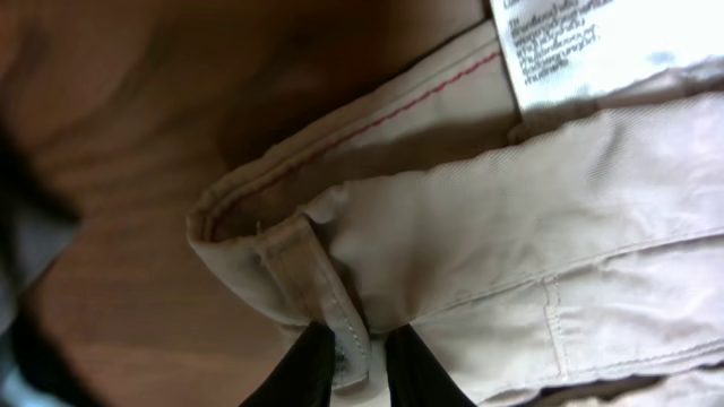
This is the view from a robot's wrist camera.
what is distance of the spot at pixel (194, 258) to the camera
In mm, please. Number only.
121
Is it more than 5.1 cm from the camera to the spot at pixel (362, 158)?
Yes
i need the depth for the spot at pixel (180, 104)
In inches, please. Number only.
3.6
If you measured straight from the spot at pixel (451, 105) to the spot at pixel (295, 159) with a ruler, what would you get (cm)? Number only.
4.0
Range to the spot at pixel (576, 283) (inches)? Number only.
4.0
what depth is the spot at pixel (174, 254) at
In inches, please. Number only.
4.8
